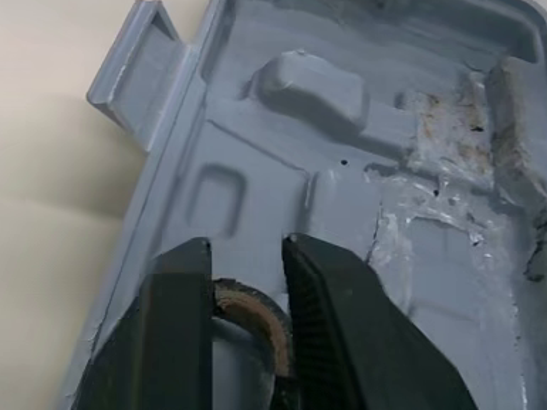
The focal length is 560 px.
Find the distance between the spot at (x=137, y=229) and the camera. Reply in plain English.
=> In camera coordinates, the spot at (x=137, y=229) has a depth of 129 mm.
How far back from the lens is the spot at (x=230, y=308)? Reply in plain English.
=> The spot at (x=230, y=308) sits 123 mm from the camera.
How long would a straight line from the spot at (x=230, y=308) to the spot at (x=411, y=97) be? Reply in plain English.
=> The 3D distance between the spot at (x=230, y=308) and the spot at (x=411, y=97) comes to 103 mm.
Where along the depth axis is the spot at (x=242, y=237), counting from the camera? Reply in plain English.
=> The distance between the lens and the spot at (x=242, y=237) is 142 mm.
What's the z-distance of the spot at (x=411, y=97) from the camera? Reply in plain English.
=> The depth of the spot at (x=411, y=97) is 189 mm.
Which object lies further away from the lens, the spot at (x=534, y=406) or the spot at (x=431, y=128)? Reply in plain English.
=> Given the spot at (x=534, y=406) and the spot at (x=431, y=128), the farther one from the lens is the spot at (x=431, y=128).
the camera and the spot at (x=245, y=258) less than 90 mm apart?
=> no
